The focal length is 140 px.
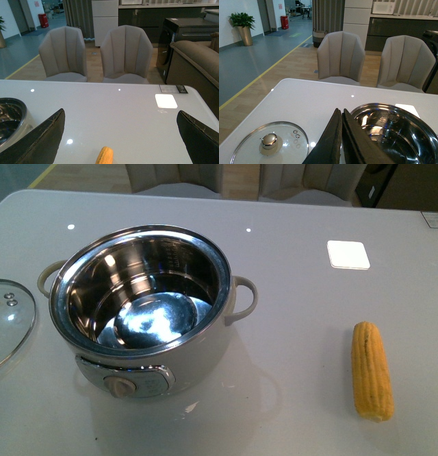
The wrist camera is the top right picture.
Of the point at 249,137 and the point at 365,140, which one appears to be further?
the point at 249,137

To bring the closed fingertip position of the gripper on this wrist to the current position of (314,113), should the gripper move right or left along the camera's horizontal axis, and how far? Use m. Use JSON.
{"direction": "left", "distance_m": 0.070}

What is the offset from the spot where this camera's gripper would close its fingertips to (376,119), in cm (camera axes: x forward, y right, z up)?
(35.0, 15.2, -9.6)

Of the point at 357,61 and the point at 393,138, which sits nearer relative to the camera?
the point at 393,138

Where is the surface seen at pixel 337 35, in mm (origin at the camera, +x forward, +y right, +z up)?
(1375, 91, 495)

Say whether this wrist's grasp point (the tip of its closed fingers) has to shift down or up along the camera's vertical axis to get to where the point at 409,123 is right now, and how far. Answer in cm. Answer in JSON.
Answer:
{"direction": "down", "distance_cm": 9.8}

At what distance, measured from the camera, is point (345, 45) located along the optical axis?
54.93 inches

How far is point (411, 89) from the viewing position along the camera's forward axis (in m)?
1.368

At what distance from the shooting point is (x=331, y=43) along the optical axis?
1.395m

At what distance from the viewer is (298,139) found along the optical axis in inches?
19.39

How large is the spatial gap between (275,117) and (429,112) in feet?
2.336

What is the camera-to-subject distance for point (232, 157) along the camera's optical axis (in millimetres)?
430

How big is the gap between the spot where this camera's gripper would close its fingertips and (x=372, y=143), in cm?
3.6

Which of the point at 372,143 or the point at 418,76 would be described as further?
the point at 418,76

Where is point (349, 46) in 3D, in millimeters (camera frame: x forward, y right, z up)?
(1378, 212, 378)

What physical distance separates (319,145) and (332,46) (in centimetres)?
140.5

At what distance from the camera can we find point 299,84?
2.723 feet

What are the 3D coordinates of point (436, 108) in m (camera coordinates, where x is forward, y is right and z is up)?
(0.665, 0.531, -0.122)

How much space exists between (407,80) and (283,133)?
1352 millimetres

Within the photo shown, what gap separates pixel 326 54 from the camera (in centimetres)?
142.1

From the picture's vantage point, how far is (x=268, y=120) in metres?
0.576

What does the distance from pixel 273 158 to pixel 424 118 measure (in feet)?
2.087

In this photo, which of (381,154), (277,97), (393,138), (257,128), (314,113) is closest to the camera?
(381,154)

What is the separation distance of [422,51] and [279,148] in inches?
53.57

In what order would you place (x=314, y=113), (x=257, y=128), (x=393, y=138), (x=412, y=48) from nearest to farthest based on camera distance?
(x=393, y=138)
(x=257, y=128)
(x=314, y=113)
(x=412, y=48)

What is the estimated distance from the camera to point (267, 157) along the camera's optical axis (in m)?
0.433

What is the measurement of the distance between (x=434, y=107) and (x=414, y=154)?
399 mm
